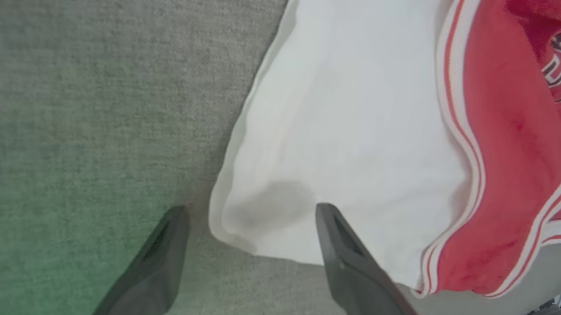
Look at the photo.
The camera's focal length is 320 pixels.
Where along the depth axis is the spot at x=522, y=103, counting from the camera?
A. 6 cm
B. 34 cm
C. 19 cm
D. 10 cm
C.
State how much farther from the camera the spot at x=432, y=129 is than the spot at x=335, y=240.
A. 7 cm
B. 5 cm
A.
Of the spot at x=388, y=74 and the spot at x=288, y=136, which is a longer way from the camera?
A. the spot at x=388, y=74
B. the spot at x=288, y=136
A.
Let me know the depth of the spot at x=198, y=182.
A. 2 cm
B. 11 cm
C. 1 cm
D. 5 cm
B.
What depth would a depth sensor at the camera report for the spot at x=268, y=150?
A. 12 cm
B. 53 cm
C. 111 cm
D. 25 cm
A.
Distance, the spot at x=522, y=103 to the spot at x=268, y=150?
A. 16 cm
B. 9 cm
A.
